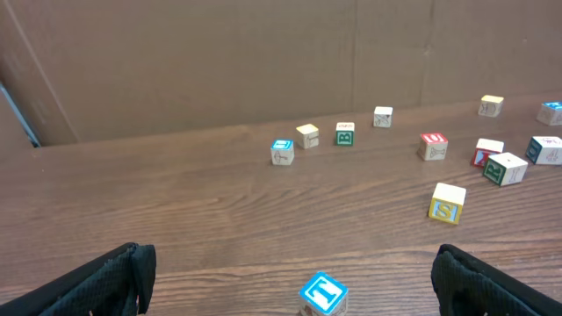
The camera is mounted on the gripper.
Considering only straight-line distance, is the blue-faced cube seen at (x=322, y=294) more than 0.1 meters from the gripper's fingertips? yep
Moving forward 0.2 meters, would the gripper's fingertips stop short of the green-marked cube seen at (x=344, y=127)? yep
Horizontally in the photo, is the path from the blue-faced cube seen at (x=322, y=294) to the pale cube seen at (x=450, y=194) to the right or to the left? right
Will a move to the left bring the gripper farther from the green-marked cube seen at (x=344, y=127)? yep
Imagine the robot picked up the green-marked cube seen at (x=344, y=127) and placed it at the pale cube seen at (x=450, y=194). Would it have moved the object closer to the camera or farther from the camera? closer
